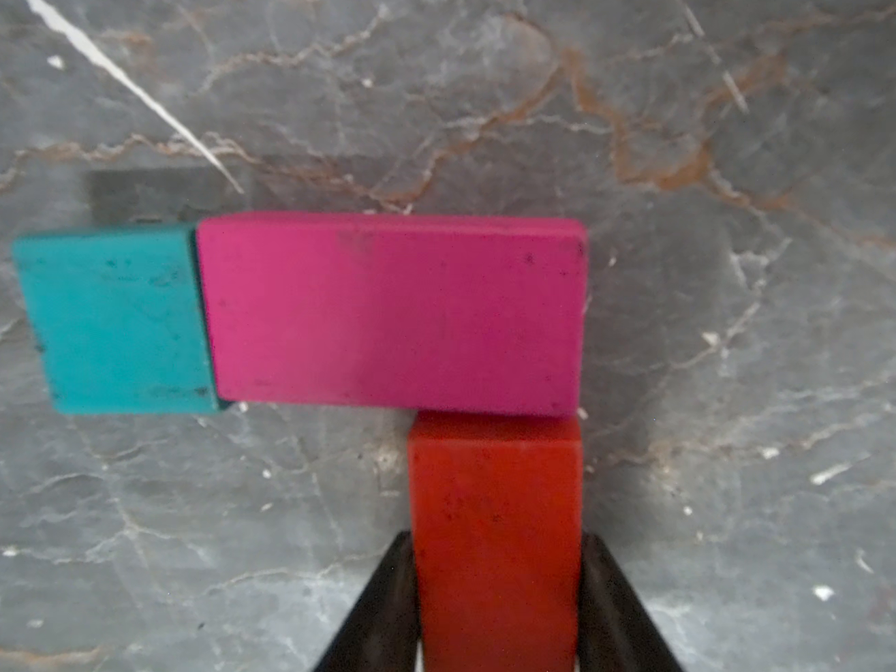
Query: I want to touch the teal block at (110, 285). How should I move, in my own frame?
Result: The TCP reaches the teal block at (110, 285) after a tool-frame translation of 6.4 cm left, 5.5 cm up and 0.3 cm forward.
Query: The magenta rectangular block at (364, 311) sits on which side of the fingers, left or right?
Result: The magenta rectangular block at (364, 311) is positioned to the gripper's left.
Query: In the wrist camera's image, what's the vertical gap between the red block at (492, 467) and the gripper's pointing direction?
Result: In the eye-in-hand camera, the up/down gap between the gripper's aim and the red block at (492, 467) is 3.0 cm up.
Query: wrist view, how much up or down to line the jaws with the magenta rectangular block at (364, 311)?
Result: In the tool frame, the up-or-down offset from the tool line to the magenta rectangular block at (364, 311) is 5.3 cm up.
